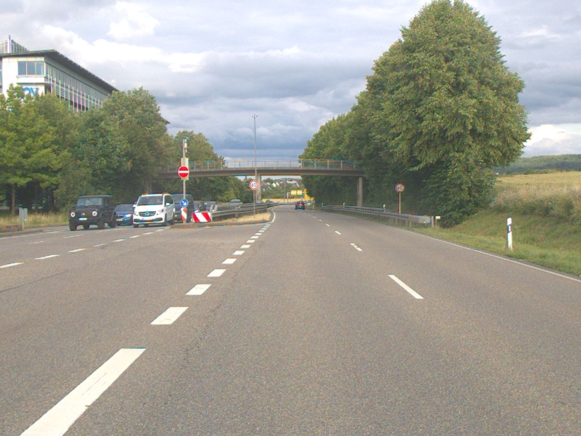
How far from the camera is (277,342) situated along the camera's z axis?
861 centimetres

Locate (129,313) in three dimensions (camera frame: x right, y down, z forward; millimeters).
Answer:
(-2165, 1226, 10907)

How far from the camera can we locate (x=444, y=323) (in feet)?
33.1

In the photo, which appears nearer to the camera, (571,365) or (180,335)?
(571,365)

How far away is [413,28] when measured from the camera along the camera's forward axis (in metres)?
50.5

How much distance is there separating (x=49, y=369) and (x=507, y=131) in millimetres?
42049

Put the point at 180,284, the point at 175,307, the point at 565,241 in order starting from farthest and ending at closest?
1. the point at 565,241
2. the point at 180,284
3. the point at 175,307

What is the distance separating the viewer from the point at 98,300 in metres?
12.2

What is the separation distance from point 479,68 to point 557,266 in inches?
1439

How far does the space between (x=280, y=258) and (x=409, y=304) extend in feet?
30.2

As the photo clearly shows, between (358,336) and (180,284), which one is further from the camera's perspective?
(180,284)

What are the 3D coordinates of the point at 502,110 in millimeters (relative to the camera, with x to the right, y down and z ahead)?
(12234, -5896, 45805)

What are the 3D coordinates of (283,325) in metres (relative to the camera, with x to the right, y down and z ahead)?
(-0.09, 1.24, 9.70)

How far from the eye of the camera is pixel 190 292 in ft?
43.4

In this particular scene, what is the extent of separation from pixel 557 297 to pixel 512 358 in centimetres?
548

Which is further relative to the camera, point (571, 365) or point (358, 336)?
point (358, 336)

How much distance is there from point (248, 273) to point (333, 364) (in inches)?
363

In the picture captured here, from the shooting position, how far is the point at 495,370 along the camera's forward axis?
726 centimetres

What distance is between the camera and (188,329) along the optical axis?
9525 mm

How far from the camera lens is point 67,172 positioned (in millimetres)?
75342

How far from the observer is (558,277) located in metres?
16.1

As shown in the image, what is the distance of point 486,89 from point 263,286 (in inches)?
1437

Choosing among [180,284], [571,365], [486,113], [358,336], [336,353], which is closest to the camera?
[571,365]
